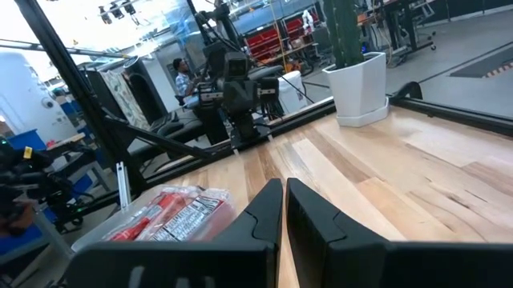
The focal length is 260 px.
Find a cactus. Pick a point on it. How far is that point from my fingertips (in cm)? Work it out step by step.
Where the fingertips would meet: at (285, 189), depth ≈ 10.9 cm
Cactus: at (345, 41), depth ≈ 56.0 cm
Forward = object depth − fingertip depth = 56.0 − 10.9 = 45.1 cm
Right of the fingertips ≈ 17.3 cm
Down from the fingertips ≈ -24.4 cm
Straight-line distance = √(forward² + right² + down²) = √(45.1² + 17.3² + (-24.4)²) = 54.1 cm
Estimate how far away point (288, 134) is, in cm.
69.3
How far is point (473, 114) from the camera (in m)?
0.420
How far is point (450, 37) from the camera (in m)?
4.141
